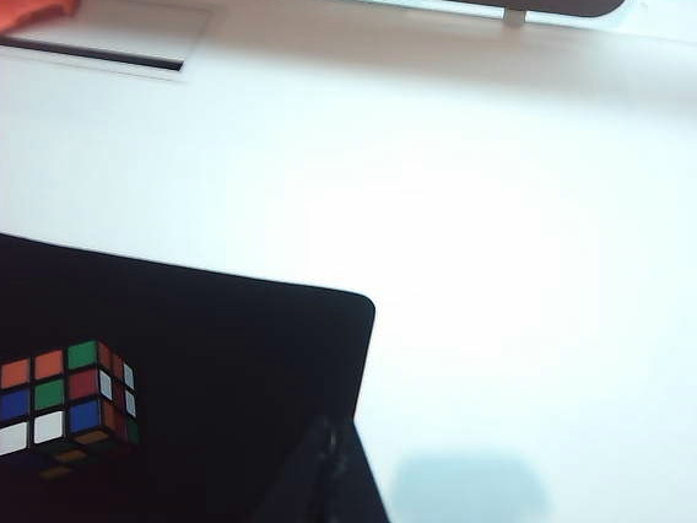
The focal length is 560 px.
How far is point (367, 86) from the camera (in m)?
0.549
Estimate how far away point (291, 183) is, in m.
0.483
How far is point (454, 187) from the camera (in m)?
0.481
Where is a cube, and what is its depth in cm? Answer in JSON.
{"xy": [68, 405], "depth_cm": 31.9}
